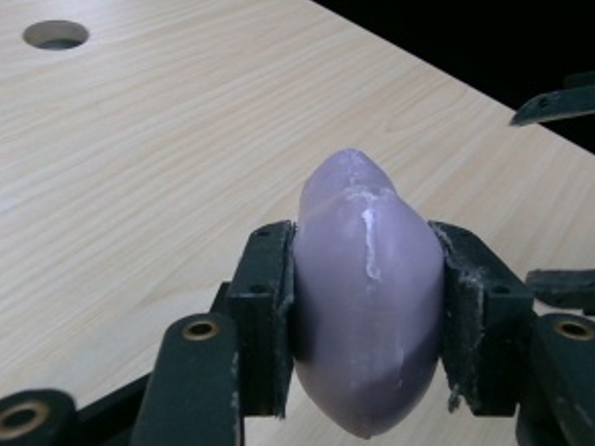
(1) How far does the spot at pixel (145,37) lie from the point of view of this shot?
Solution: 413 mm
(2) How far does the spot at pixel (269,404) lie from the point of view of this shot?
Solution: 77 mm
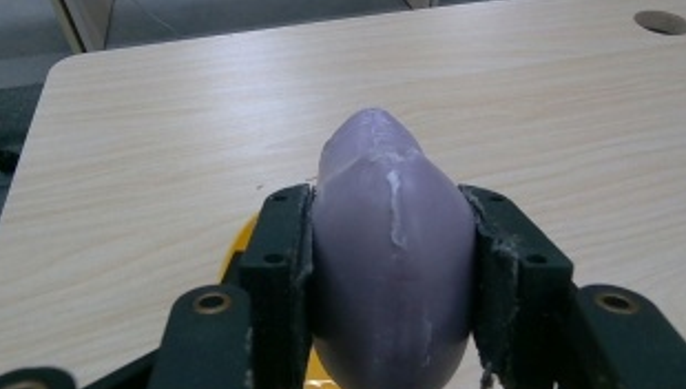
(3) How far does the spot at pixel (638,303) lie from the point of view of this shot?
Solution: 67 mm
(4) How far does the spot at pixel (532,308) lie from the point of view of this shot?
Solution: 73 mm
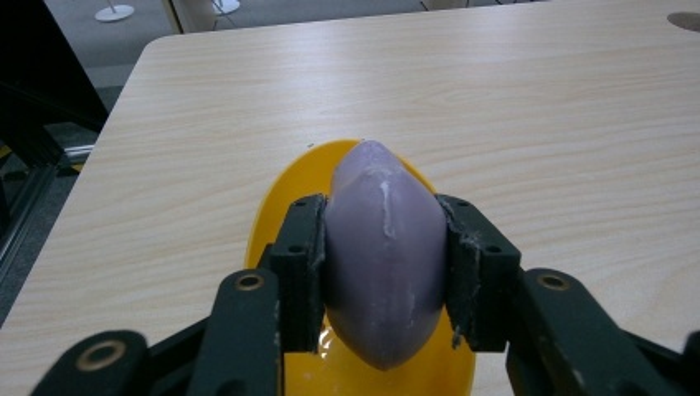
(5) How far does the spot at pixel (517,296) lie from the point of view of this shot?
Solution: 69 mm
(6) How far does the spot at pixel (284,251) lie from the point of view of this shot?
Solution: 74 mm
